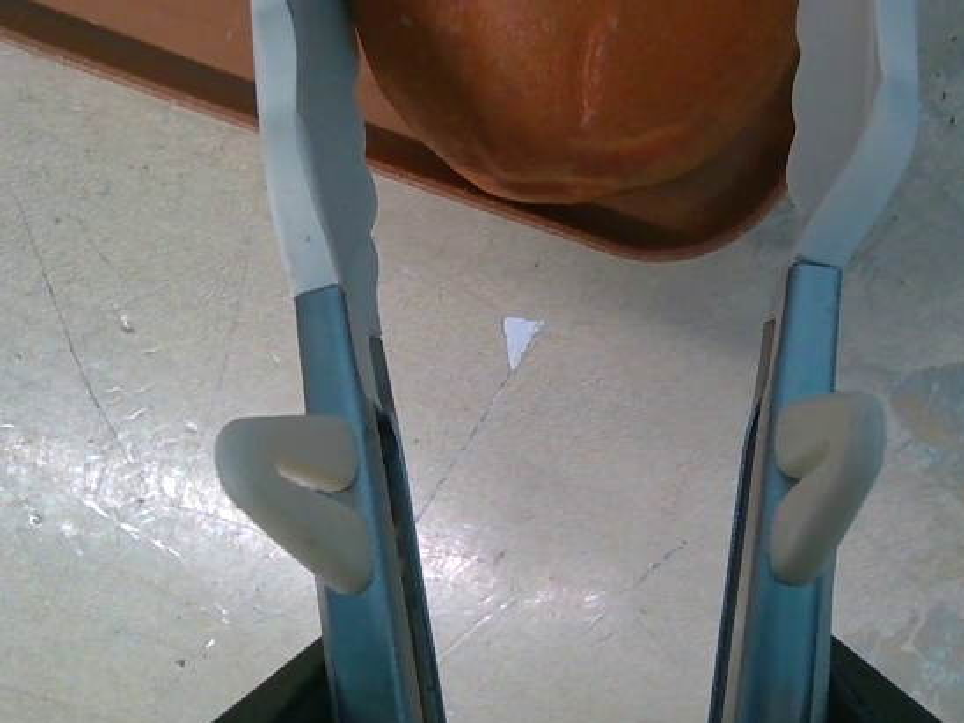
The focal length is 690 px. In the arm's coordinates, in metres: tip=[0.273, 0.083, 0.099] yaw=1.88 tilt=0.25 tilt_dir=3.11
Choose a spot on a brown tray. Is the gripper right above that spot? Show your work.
Brown tray: at (182, 51)
Where the gripper would land: (546, 453)
Gap right in the picture ≈ -0.080 m
Gap up in the picture ≈ 0.099 m
Picture right, in the arm's axes = (cos(yaw), sin(yaw)) = (cos(1.88), sin(1.88)) = (-0.304, 0.953)
Picture up, in the arm's axes = (-sin(yaw), cos(yaw)) = (-0.953, -0.304)
Move = gap right · picture right + gap up · picture up = -0.080 · (-0.304, 0.953) + 0.099 · (-0.953, -0.304) = (-0.070, -0.106) m
Goal = tip + move = (0.273, 0.083) + (-0.070, -0.106) = (0.203, -0.023) m
Length of the move = √((-0.070)² + (-0.106)²) = 0.127 m
Lined up (within 0.02 m)? 0.127 ≥ 0.02, so no
